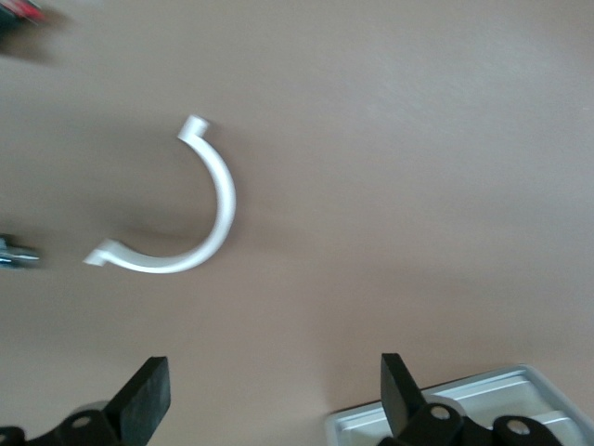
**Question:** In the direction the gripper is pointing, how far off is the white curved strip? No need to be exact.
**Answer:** ~0.22 meters

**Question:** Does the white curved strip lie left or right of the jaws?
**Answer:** left

